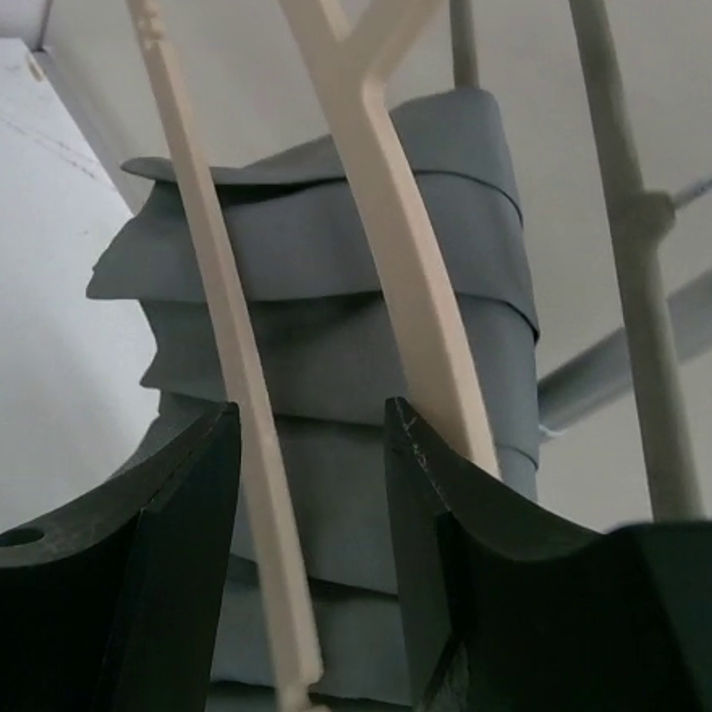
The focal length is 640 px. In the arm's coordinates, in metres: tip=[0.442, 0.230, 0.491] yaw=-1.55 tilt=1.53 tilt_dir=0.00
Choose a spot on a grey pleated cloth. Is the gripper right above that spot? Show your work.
Grey pleated cloth: at (334, 371)
Going straight down, the gripper lands at: (5, 687)
Error right in the picture ≈ 0.035 m
Error up in the picture ≈ 0.051 m
Picture right, in the arm's axes = (cos(yaw), sin(yaw)) = (cos(-1.55), sin(-1.55)) = (0.021, -1.000)
Picture up, in the arm's axes = (-sin(yaw), cos(yaw)) = (1.000, 0.021)
Move = error right × picture right + error up × picture up = 0.035 × (0.021, -1.000) + 0.051 × (1.000, 0.021) = (0.052, -0.034) m
Goal = tip + move = (0.442, 0.230) + (0.052, -0.034) = (0.494, 0.196) m
Distance to move = √(0.052² + (-0.034)²) = 0.062 m
Lined up (within 0.02 m)? 0.062 ≥ 0.02, so no
